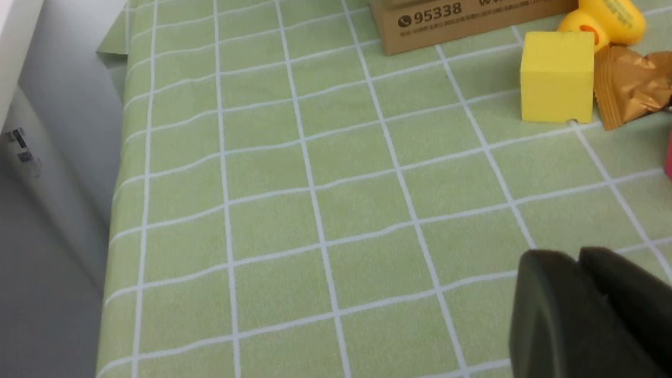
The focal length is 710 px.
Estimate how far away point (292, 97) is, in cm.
46.6
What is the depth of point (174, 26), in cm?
56.3
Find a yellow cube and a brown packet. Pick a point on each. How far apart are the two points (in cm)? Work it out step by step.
Yellow cube: pixel (558, 58), depth ≈ 38.4 cm
Brown packet: pixel (631, 82), depth ≈ 38.8 cm
Gap across the image ≈ 4.2 cm
Depth gap = 38.8 - 38.4 = 0.4 cm
Distance = sqrt(gap across the image^2 + depth gap^2) = sqrt(4.2^2 + 0.4^2) = 4.2 cm
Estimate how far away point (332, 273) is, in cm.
35.6
